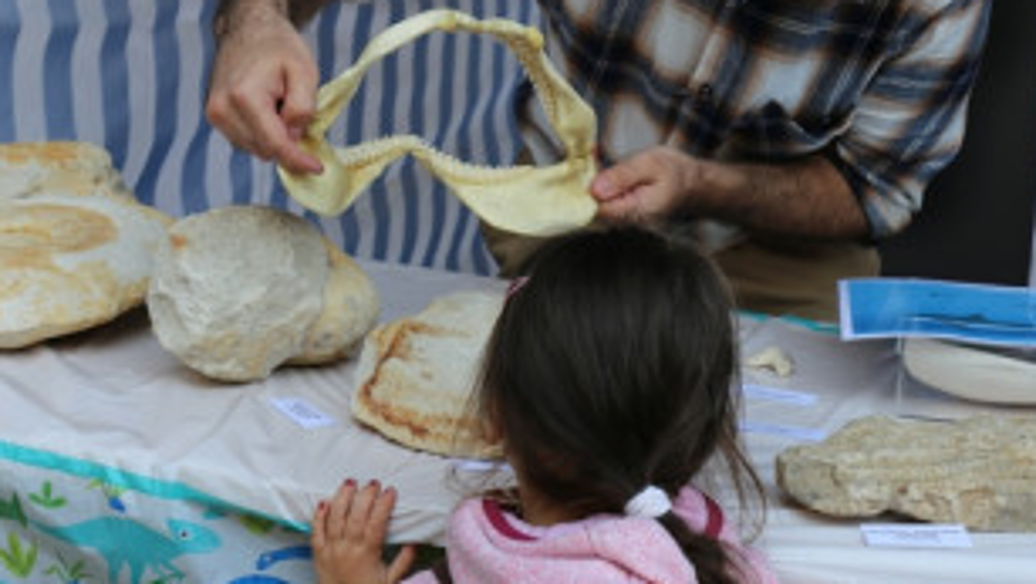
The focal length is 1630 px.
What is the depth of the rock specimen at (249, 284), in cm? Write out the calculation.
Opposite edges: (146, 296), (376, 296)
Real size ≈ 23.4 cm
Apparent size = 376 − 146 = 230 px
Distance = focal length × real size ÷ apparent size = 1630 × 23.4 ÷ 230 = 165.8 cm
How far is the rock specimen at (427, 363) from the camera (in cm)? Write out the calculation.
Opposite edges: (463, 289), (463, 459)
Real size ≈ 16.8 cm
Apparent size = 459 − 289 = 170 px
Distance = focal length × real size ÷ apparent size = 1630 × 16.8 ÷ 170 = 161.1 cm
